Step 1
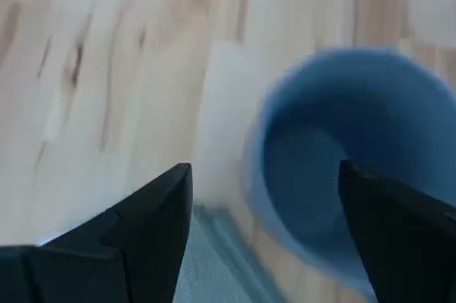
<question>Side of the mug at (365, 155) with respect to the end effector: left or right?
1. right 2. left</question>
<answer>1</answer>
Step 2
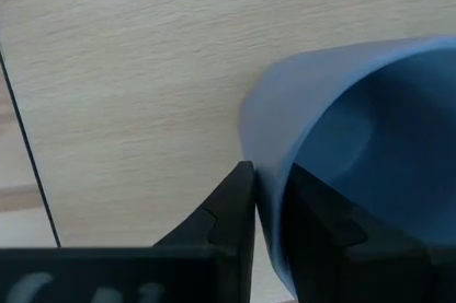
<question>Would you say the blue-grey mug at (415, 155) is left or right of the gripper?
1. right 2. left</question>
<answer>1</answer>
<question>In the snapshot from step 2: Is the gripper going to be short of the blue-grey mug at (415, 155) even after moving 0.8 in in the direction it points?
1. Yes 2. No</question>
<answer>1</answer>
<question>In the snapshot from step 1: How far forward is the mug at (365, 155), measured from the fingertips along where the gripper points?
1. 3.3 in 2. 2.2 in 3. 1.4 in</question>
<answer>1</answer>
